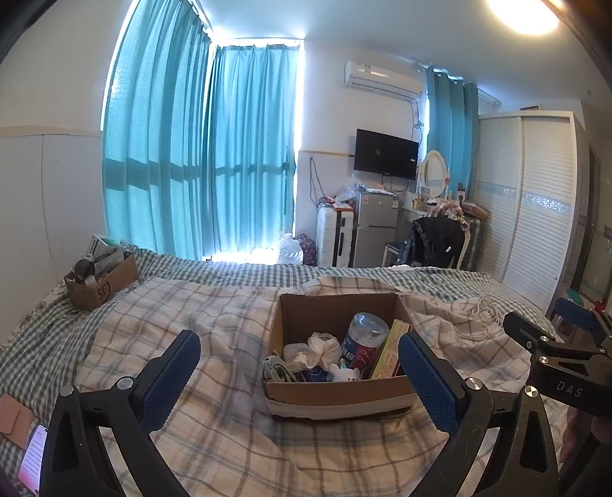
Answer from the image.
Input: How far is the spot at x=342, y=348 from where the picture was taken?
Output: About 36.2 cm
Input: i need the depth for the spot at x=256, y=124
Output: About 211.0 cm
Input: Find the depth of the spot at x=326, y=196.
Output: About 240.7 cm
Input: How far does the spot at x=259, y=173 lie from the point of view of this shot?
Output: About 227.6 cm
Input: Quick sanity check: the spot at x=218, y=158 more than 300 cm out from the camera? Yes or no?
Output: No
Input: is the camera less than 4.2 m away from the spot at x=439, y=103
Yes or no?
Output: Yes
